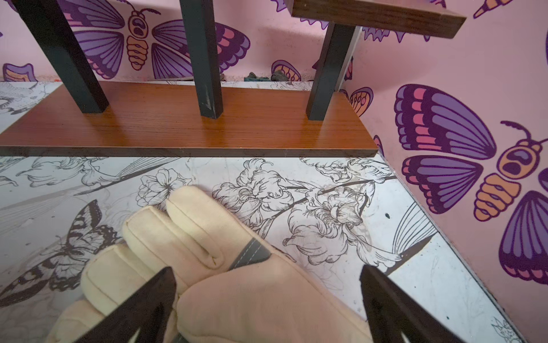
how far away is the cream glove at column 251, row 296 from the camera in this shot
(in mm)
140 mm
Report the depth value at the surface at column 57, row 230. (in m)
0.176 m
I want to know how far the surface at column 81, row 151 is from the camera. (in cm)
22.7 cm
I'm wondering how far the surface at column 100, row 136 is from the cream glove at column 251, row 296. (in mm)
250 mm
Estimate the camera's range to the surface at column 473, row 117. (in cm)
21.8 cm
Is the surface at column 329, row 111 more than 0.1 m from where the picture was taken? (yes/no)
yes
